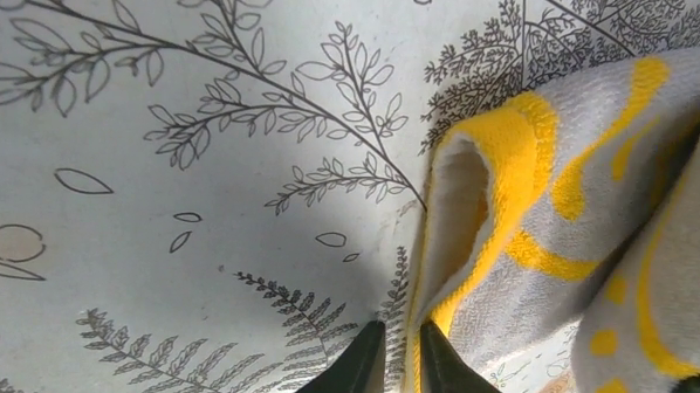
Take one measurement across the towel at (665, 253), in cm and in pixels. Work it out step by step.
Actual size ≈ 8.9 cm
Edge pixels: (634, 58), (686, 376)
Apparent size = √((686 - 634)² + (376 - 58)²) = 322 px
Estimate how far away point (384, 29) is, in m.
0.092
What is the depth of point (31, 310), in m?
0.085
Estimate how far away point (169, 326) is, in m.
0.105
